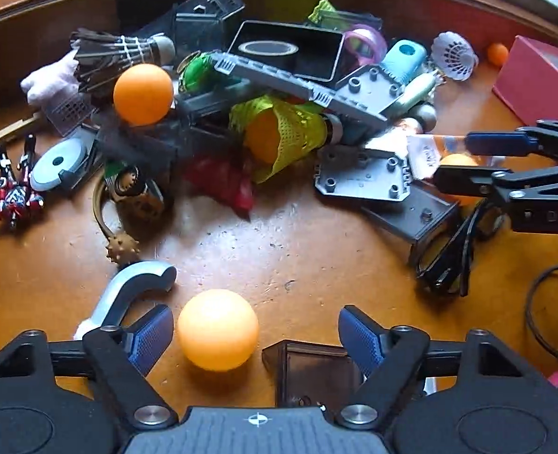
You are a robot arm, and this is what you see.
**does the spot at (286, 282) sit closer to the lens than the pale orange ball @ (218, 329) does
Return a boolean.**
false

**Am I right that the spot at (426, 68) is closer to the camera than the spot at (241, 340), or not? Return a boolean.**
false

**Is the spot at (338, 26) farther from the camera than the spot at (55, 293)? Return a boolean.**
true

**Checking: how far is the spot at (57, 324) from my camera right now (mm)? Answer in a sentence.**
The spot at (57, 324) sits about 169 millimeters away.

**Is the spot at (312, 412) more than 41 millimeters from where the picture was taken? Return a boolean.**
true

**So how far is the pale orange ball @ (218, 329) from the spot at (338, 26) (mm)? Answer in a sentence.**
I get 288 millimeters.

